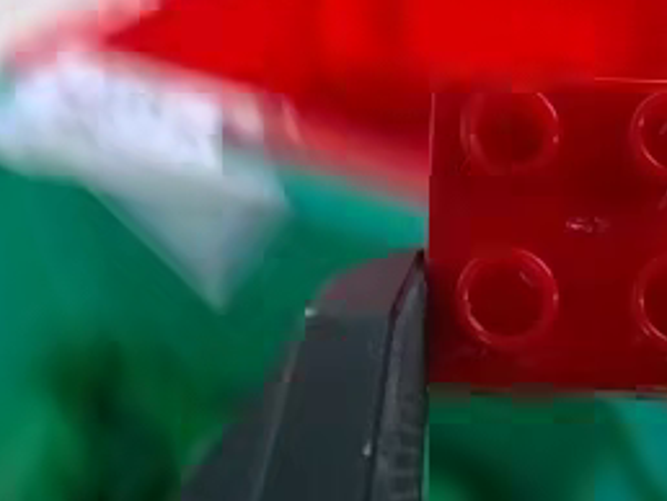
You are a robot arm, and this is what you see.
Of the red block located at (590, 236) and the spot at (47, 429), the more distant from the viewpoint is the spot at (47, 429).
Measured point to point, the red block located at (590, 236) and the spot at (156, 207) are 14 centimeters apart.
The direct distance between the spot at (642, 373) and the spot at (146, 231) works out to 15 centimeters.
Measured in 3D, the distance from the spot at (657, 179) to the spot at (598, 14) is 20 centimeters.
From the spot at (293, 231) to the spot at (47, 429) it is 7 centimeters.
